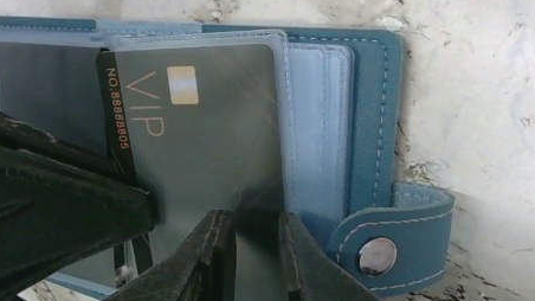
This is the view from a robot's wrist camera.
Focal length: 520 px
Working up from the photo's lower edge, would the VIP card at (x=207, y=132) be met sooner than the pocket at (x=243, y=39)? yes
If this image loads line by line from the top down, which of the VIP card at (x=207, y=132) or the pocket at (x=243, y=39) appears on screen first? the pocket
